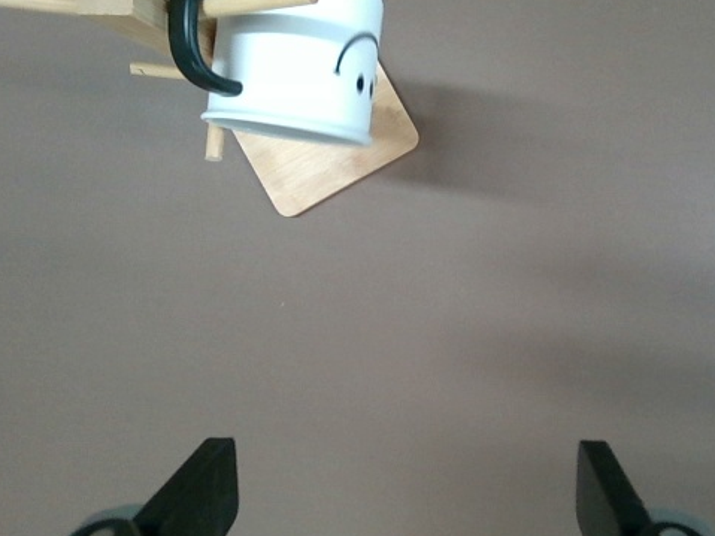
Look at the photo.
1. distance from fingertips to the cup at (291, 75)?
20.7 cm.
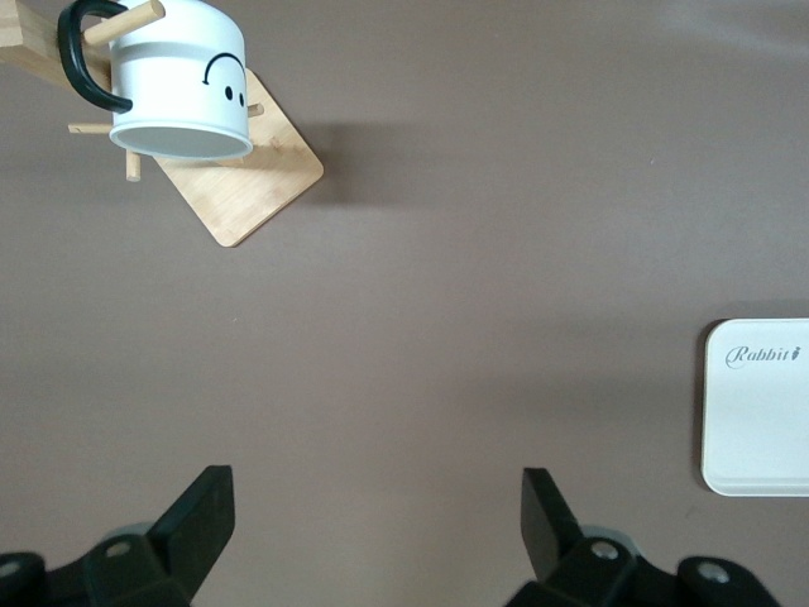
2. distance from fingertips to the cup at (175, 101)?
28.5 cm.
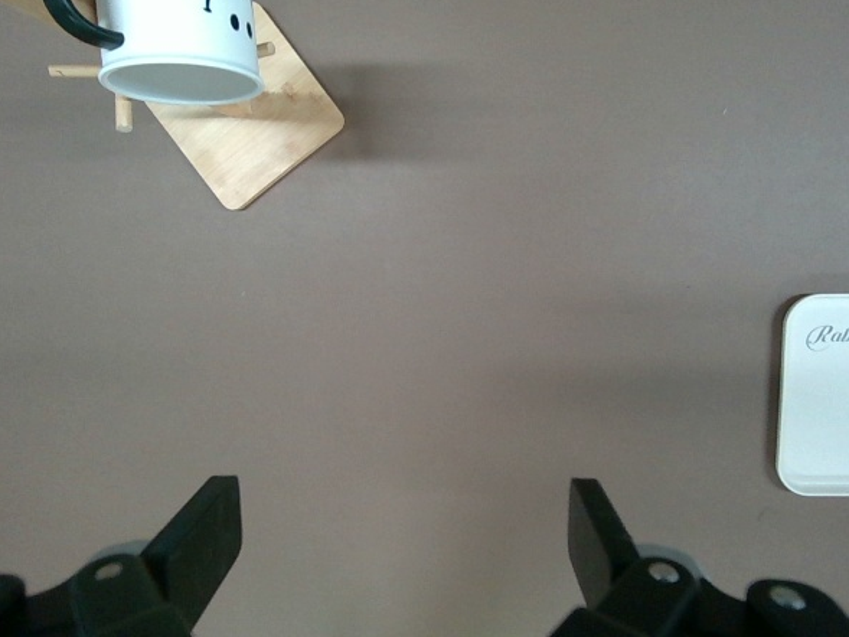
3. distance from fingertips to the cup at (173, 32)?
28.9 cm.
